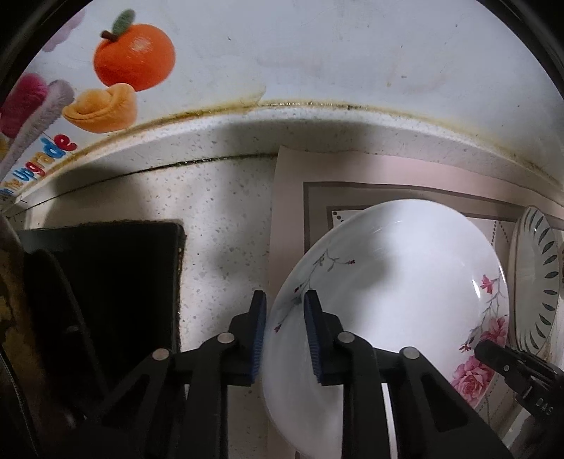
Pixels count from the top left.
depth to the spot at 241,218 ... 17.4 cm
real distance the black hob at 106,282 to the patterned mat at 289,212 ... 19.9 cm
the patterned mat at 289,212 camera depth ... 17.0 cm
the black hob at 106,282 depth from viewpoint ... 16.5 cm
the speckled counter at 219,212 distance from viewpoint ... 17.7 cm
